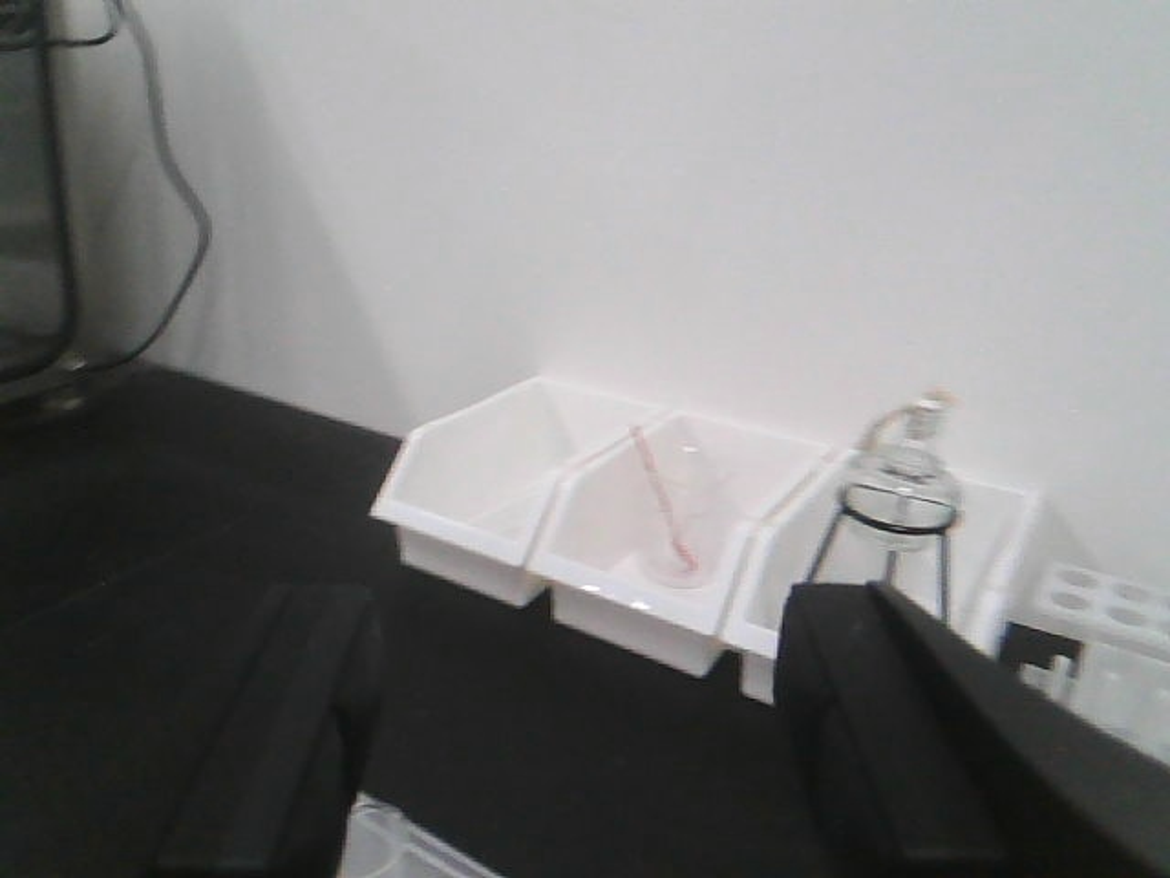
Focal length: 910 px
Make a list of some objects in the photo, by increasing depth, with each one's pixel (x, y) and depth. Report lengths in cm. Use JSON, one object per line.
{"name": "clear plastic object", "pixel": [900, 491], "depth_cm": 62.2}
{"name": "black metal tripod stand", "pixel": [847, 507], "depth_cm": 63.8}
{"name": "white plastic bin", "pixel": [989, 540], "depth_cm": 68.3}
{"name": "white plastic bin", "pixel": [593, 547], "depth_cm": 73.4}
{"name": "clear plastic object", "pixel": [682, 546], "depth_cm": 76.9}
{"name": "red stick", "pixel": [640, 441], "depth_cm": 77.1}
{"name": "white plastic bin", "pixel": [468, 492], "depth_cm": 83.3}

